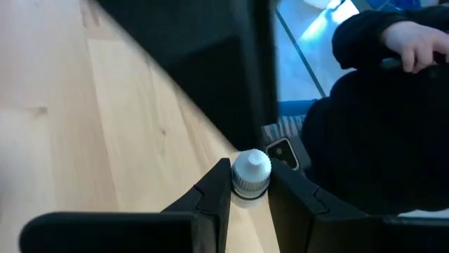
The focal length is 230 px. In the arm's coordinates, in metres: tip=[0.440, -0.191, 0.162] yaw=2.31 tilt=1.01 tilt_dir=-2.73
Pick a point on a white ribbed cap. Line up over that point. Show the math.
White ribbed cap: at (250, 171)
Spot straight below the gripper: (164, 225)
Gap right in the picture ~ -0.010 m, after correcting for the viewing angle (in raw pixels, the point is right of the landing spot)
Gap up in the picture ~ -0.010 m, after correcting for the viewing angle (in raw pixels, the point is above the landing spot)
Picture right, in the arm's axes = (cos(yaw), sin(yaw)) = (cos(2.31), sin(2.31)) = (-0.674, 0.739)
Picture up, in the arm's axes = (-sin(yaw), cos(yaw)) = (-0.739, -0.674)
Move = gap right * picture right + gap up * picture up = -0.010 * (-0.674, 0.739) + (-0.010) * (-0.739, -0.674) = (0.014, -0.001) m
New position = tip + move = (0.440, -0.191) + (0.014, -0.001) = (0.454, -0.192) m
Distance to move = sqrt(0.014**2 + (-0.001)**2) = 0.014 m
Lined up before moving (within 0.02 m)? 0.014 < 0.02, so yes
